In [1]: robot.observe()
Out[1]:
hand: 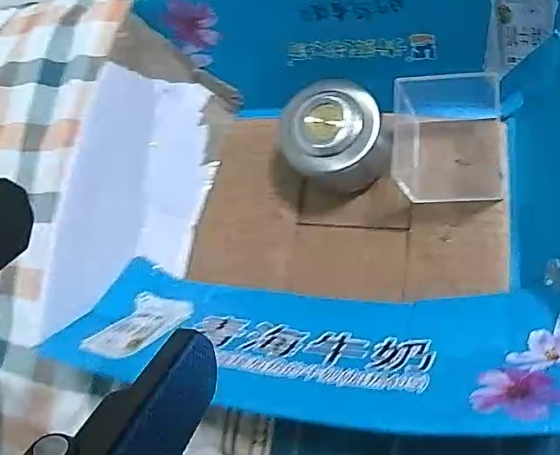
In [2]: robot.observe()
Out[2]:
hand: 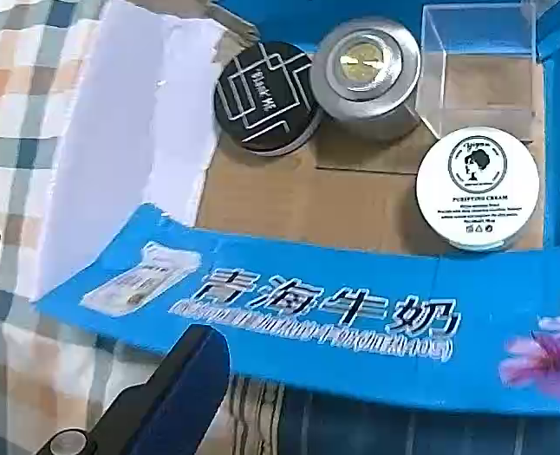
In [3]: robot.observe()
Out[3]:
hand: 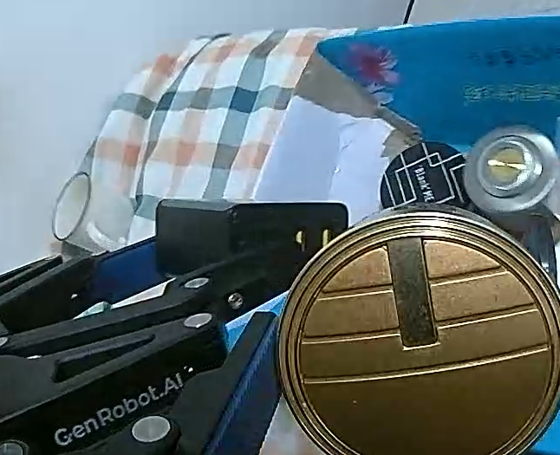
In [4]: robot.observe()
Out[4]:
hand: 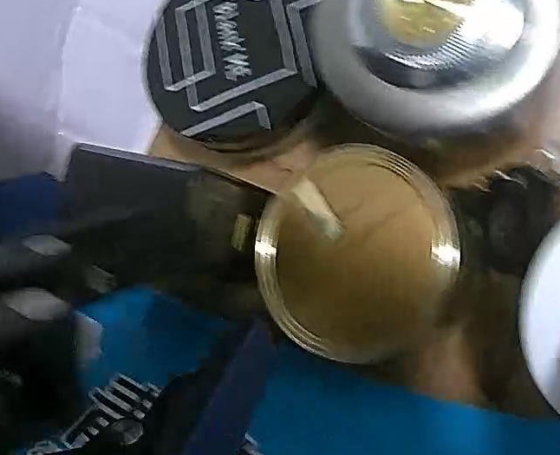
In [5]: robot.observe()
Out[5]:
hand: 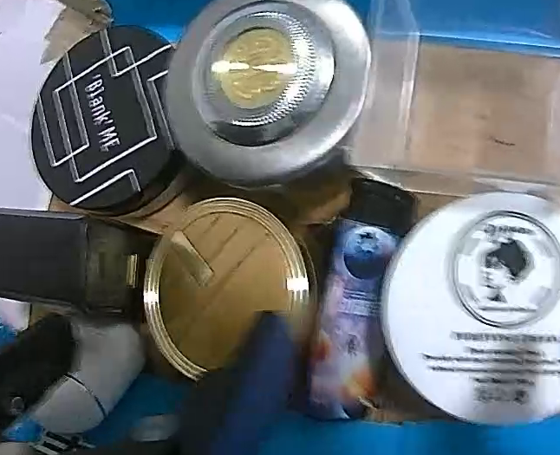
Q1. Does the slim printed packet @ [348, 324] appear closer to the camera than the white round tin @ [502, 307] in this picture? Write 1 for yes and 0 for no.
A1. 0

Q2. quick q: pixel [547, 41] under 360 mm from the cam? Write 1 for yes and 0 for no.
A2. 1

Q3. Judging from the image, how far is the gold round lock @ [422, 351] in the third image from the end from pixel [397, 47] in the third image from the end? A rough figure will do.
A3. It's about 313 mm.

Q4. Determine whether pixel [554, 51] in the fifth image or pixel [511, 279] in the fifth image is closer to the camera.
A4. Pixel [511, 279] in the fifth image sits closer.

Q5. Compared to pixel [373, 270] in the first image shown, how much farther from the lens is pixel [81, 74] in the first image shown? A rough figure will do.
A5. It's 157 mm farther away.

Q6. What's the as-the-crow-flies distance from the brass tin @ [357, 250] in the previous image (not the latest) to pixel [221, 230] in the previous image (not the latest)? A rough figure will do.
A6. approx 39 mm

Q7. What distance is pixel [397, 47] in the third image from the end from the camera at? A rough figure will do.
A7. About 372 mm.

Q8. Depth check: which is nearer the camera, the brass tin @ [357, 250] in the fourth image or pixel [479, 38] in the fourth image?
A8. Pixel [479, 38] in the fourth image is nearer.

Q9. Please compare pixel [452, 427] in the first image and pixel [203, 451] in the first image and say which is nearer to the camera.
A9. The closer one is pixel [452, 427] in the first image.

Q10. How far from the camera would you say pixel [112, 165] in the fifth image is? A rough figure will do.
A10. I'd estimate 192 mm.

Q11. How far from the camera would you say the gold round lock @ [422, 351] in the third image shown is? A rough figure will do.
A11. Looks like 107 mm.

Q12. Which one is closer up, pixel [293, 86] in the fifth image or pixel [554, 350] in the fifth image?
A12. The closer one is pixel [554, 350] in the fifth image.

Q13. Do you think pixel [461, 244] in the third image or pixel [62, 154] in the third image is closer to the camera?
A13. Pretty sure it's pixel [461, 244] in the third image.

